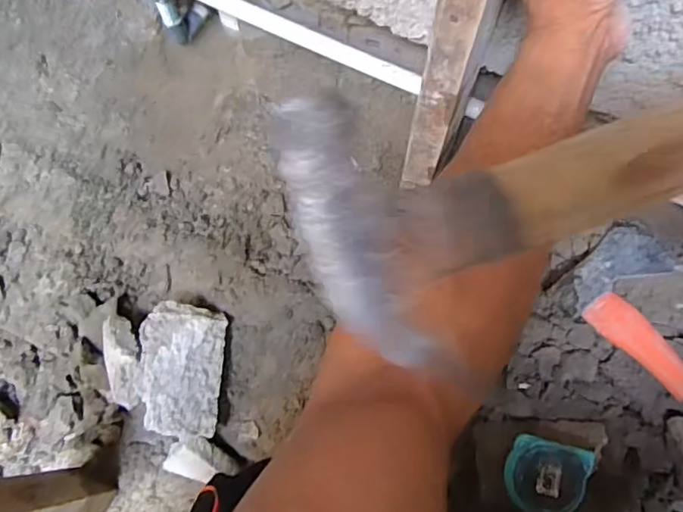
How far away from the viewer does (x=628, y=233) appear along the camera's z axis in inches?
27.17

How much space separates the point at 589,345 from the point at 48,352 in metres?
0.668

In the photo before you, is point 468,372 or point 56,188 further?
point 56,188

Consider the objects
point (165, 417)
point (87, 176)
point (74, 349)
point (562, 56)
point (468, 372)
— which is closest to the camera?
point (468, 372)

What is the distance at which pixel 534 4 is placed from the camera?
358 millimetres

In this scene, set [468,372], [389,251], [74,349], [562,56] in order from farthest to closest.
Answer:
1. [74,349]
2. [562,56]
3. [468,372]
4. [389,251]

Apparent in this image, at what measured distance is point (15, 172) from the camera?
2.519ft

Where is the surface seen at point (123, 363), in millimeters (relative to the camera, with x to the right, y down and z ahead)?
(-238, 117, 621)

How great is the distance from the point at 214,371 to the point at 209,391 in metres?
0.023

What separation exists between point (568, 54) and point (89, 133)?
2.245ft

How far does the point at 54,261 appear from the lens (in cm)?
74.6

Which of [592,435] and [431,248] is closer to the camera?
[431,248]

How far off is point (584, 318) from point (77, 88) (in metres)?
0.758

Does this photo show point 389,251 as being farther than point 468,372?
No

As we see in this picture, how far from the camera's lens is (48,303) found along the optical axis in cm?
73.6

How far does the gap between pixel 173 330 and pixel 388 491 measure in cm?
46.5

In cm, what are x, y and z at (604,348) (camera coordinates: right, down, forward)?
(30.9, 10.9, 66.8)

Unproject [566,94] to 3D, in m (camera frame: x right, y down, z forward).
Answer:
(0.135, -0.098, 0.343)

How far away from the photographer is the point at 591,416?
25.50 inches

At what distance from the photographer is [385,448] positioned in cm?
24.9

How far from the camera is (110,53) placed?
2.804 ft

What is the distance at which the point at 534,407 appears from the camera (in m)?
0.649

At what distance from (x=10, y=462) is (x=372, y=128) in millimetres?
633
